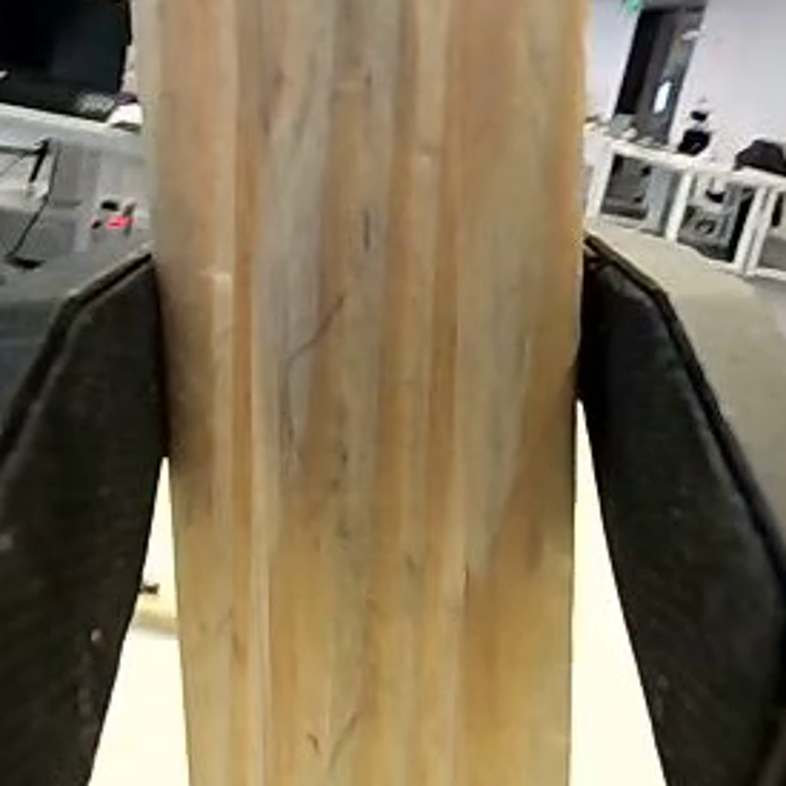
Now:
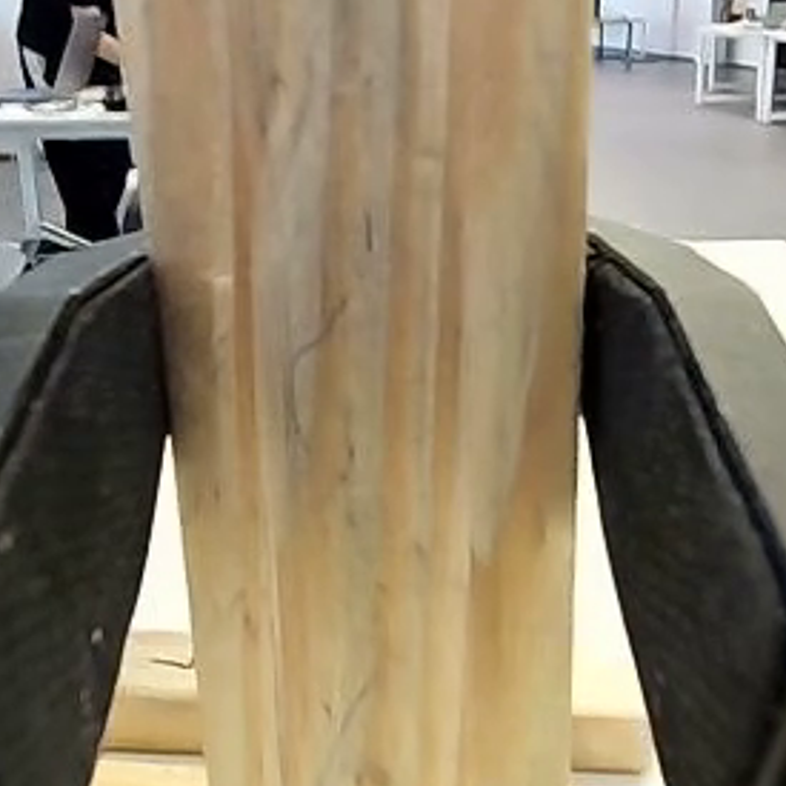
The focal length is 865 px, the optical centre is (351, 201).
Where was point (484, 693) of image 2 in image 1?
moved
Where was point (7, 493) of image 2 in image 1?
on the gripper
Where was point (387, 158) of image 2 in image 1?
moved
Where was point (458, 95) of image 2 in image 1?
moved
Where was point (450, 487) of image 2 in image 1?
moved
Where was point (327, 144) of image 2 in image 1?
moved
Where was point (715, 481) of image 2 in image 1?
on the gripper
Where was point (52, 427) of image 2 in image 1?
on the gripper
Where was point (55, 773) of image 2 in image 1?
on the gripper
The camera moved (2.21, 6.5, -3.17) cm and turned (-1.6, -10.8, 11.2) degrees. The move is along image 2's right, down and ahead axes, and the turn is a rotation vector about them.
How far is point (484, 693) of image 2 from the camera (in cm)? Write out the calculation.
In image 1: it moved, so can't triangulate
Depth by eye ≈ 8.6 cm
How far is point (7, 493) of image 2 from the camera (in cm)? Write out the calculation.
In image 1: it moves with the camera, so can't triangulate
Depth by eye ≈ 5.8 cm
